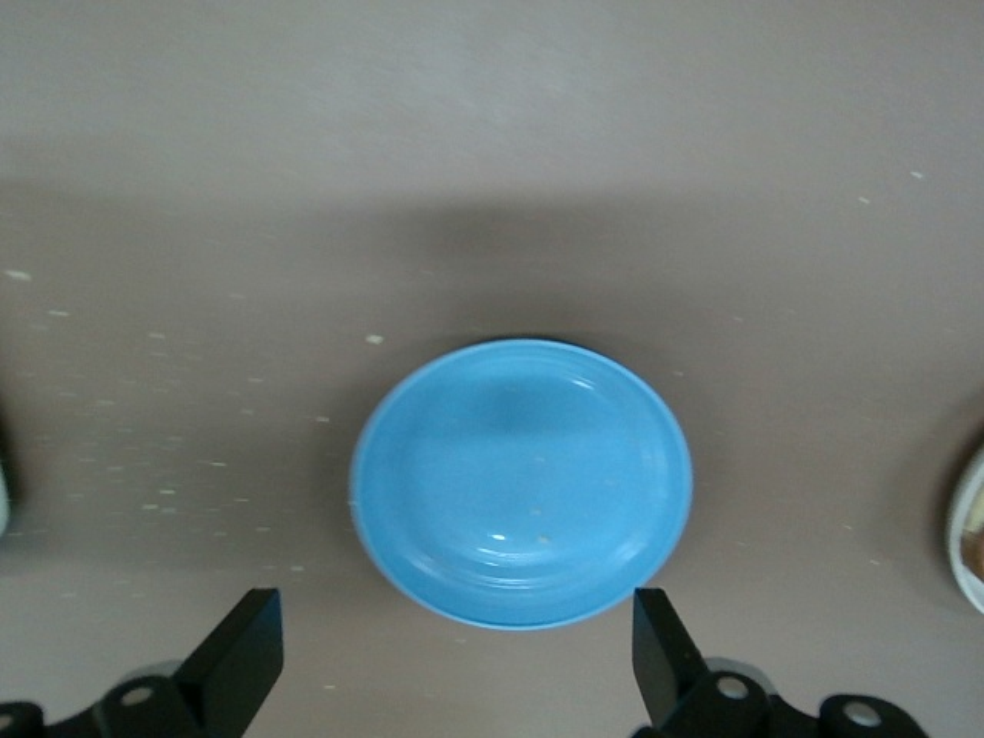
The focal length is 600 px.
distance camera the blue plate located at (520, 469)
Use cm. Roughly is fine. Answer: Around 37 cm.
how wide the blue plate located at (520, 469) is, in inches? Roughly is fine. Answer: Looks like 8 in.
